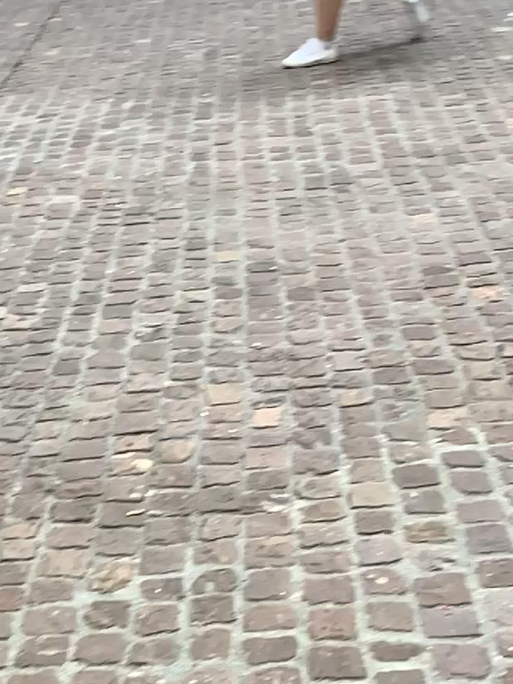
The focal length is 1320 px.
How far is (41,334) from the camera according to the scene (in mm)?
3762

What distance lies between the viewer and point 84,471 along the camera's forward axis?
2.99 meters

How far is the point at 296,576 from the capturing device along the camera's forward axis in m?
2.54

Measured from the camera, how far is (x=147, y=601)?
250 cm

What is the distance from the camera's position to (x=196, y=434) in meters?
3.13

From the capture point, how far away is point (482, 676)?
2.23 m

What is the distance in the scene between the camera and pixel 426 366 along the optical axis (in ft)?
11.1

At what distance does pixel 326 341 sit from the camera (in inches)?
141

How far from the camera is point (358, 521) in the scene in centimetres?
272
